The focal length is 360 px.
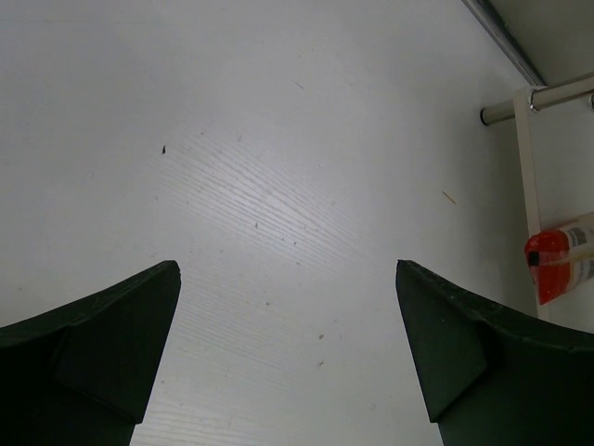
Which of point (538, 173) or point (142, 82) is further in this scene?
point (538, 173)

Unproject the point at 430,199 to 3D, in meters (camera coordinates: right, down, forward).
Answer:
(0.162, -0.036, 0.450)

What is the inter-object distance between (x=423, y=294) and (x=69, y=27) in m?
0.307

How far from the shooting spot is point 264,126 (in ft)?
1.117

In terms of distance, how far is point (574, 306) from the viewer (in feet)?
1.607

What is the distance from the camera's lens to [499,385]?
0.240 ft

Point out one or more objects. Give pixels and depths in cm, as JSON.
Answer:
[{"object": "shelf leg", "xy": [529, 158], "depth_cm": 45.3}]

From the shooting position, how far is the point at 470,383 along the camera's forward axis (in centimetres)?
8.6

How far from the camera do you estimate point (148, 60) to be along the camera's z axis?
0.291 meters

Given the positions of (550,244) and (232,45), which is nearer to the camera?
(232,45)

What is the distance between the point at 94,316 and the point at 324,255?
0.949ft

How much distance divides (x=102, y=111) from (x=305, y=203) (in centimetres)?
19.0

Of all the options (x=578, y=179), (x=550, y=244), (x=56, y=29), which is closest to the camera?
(x=56, y=29)

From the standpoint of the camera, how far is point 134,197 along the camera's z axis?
0.929 ft

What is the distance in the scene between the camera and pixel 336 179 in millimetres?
379

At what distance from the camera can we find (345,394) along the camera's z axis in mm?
377

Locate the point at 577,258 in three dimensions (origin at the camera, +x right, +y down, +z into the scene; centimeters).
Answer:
(34.2, 3.7, 44.1)
